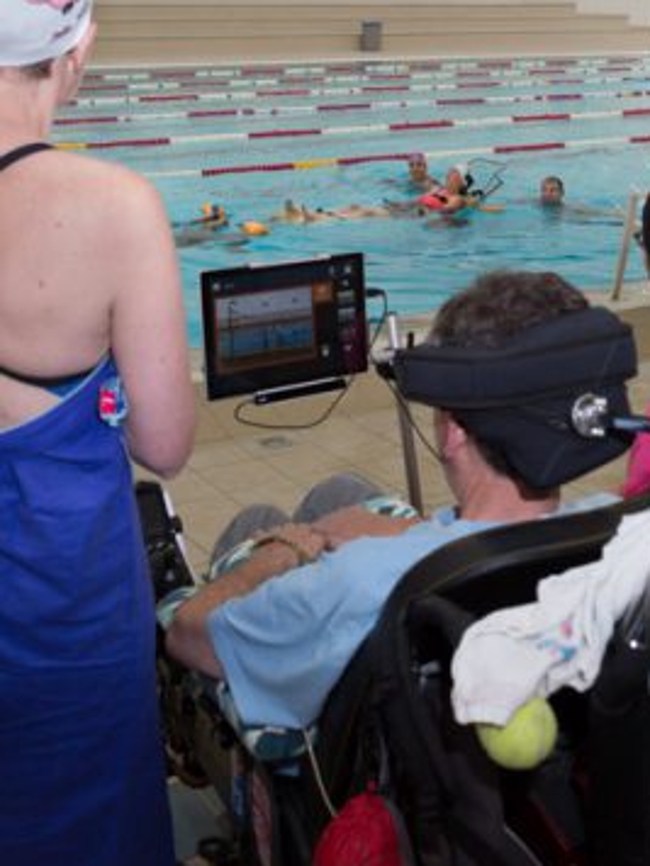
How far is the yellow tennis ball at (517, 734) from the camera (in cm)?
110.0
